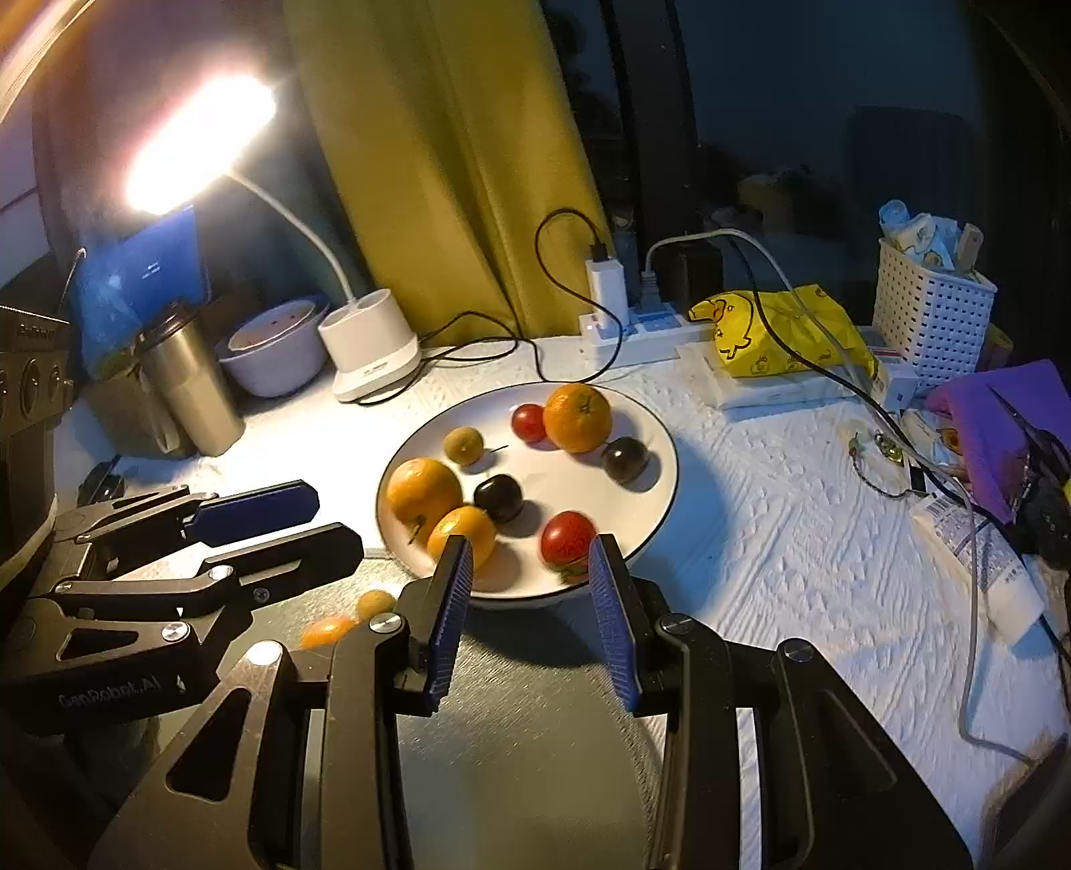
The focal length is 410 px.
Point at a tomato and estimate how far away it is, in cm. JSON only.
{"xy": [526, 421], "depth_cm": 27.7}
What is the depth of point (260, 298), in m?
0.475
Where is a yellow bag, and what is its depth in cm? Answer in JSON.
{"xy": [745, 345], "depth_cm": 26.6}
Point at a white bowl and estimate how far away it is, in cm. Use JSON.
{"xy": [555, 481], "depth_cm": 25.7}
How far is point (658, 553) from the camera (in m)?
0.206
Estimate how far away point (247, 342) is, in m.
0.402
